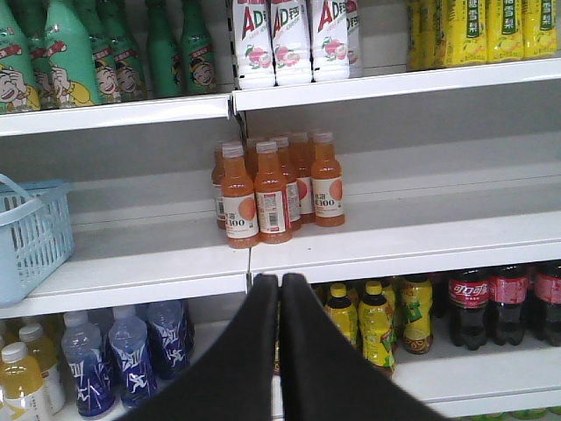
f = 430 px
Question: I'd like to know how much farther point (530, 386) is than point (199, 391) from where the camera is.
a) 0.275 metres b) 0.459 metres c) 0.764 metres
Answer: c) 0.764 metres

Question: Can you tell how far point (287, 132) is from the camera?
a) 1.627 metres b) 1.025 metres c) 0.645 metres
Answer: b) 1.025 metres

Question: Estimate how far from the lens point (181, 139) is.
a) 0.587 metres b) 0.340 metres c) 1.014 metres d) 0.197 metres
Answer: c) 1.014 metres

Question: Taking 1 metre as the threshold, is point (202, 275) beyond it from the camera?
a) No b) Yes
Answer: a) No

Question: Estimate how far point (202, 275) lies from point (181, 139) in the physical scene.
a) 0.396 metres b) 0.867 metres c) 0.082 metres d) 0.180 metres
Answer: a) 0.396 metres

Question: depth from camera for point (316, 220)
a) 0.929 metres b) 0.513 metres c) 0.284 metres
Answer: a) 0.929 metres

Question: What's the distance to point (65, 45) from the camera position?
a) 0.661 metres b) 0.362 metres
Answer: a) 0.661 metres

